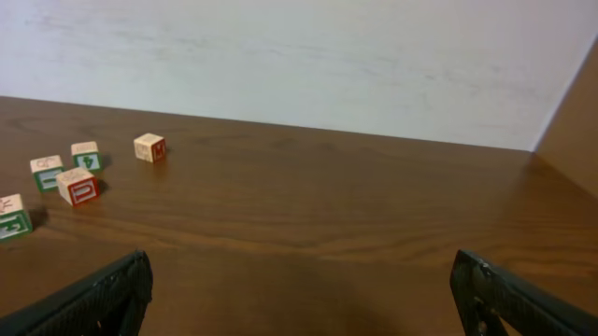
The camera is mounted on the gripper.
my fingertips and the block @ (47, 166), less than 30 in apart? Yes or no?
Yes.
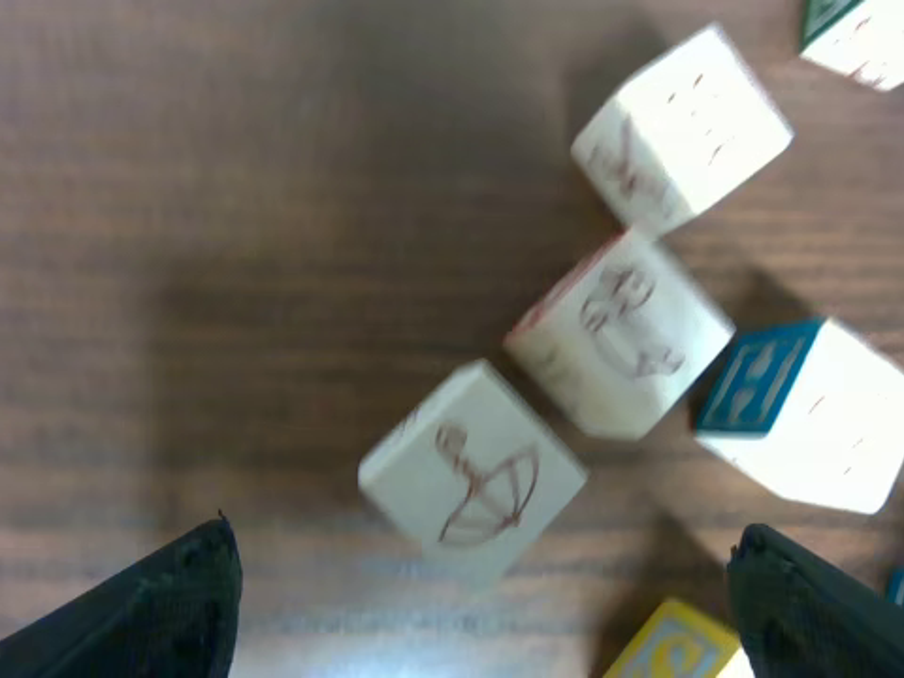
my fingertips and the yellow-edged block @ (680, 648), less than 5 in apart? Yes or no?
Yes.
